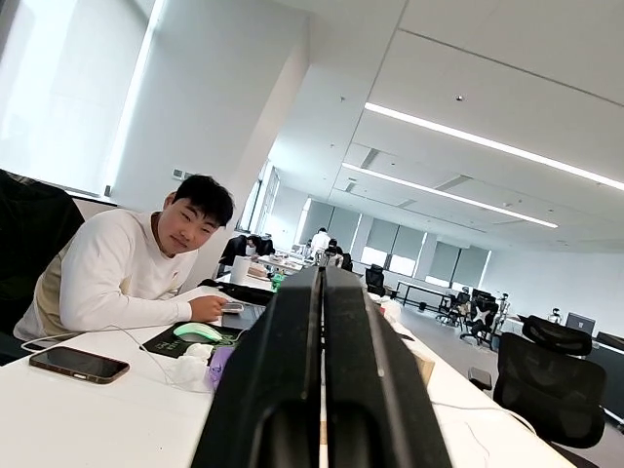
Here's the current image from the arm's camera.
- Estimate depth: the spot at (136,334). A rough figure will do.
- 0.74 m
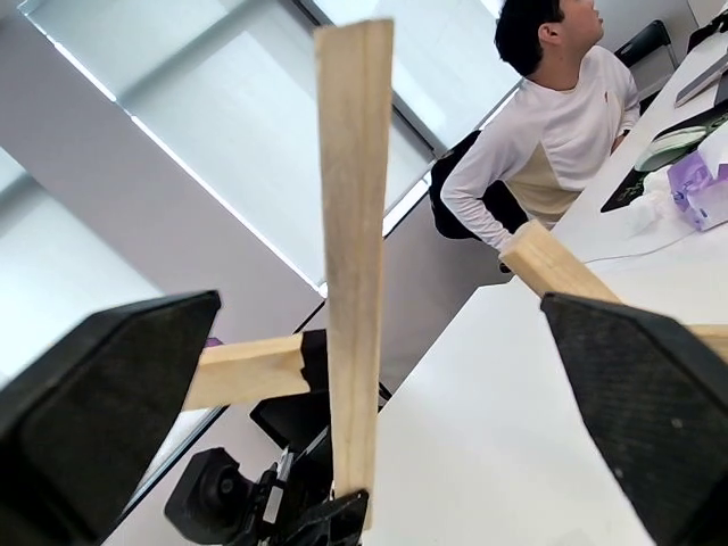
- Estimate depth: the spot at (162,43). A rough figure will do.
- 1.71 m
